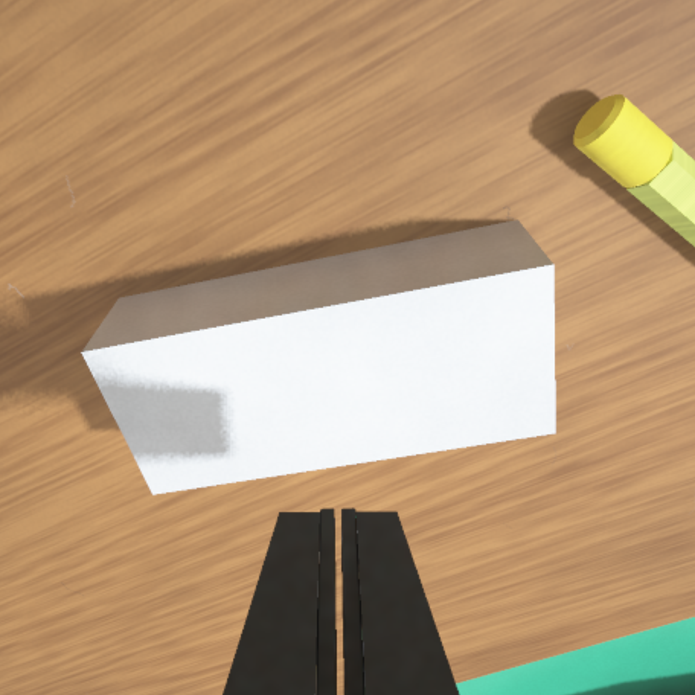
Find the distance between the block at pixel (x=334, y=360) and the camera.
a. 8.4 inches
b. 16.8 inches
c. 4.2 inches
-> c
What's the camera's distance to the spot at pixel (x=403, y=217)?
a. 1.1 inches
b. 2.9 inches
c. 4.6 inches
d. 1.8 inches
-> c
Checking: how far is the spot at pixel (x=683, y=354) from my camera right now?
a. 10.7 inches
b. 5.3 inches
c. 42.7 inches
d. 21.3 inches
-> b
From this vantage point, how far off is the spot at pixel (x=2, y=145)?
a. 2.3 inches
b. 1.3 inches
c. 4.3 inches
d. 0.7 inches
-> c
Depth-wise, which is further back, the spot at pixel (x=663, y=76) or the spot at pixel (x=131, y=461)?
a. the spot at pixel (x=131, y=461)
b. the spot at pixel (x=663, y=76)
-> a
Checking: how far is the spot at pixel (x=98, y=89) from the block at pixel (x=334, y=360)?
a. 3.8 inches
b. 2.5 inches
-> b
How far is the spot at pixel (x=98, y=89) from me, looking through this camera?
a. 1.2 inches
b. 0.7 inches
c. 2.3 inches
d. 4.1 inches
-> d
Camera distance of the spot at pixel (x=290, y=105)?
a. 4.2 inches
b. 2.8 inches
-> a
